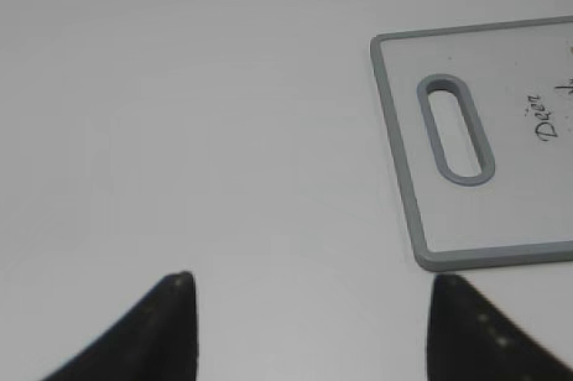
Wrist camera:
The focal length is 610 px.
[request] Compute the lateral displacement of the board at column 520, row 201 from the center of the fingertips.
A) right 139 millimetres B) left 139 millimetres
[reply] A
[request] Quick check: fingertips to the board, along the approach axis, how far?
A) 259 millimetres B) 1018 millimetres C) 409 millimetres D) 645 millimetres
[reply] A
